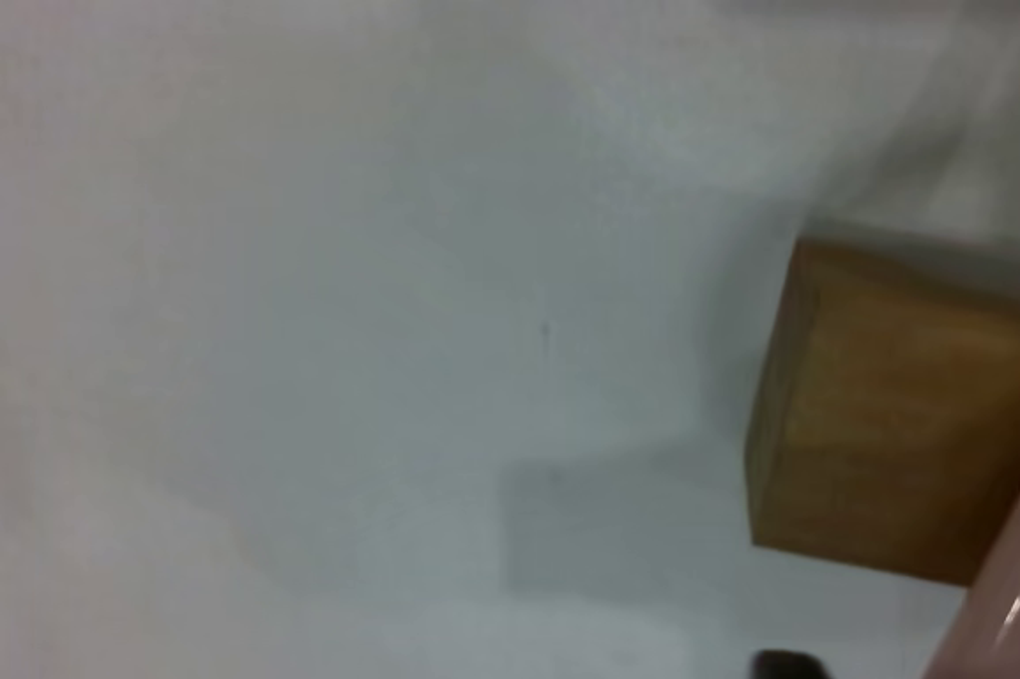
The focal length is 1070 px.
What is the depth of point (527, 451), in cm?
15.2
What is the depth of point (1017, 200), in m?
0.13
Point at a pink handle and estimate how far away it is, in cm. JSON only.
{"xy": [1017, 653], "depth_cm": 11.1}
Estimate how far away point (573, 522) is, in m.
0.15
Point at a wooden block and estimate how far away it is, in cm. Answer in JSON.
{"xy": [921, 434], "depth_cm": 12.0}
